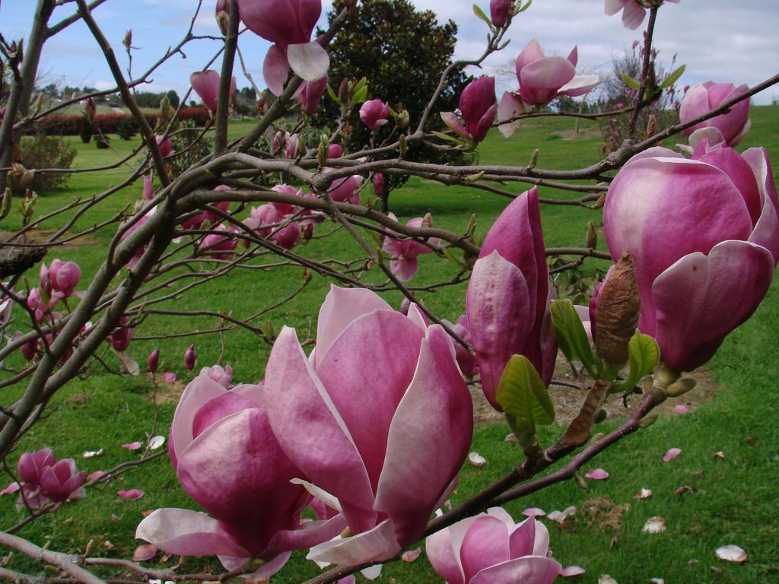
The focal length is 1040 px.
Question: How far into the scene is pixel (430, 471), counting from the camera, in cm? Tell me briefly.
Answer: 36.9 centimetres.

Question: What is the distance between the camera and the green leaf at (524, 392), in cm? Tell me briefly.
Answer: Approximately 38.0 centimetres.

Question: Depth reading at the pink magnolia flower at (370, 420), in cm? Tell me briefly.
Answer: About 37.0 centimetres.

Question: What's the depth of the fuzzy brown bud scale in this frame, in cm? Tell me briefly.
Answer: Maybe 37.0 centimetres.

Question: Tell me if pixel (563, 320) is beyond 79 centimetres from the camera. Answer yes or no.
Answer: no

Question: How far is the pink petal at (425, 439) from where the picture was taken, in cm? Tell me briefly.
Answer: Approximately 36.1 centimetres.

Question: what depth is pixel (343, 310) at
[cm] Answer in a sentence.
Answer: I'd estimate 41.4 centimetres.

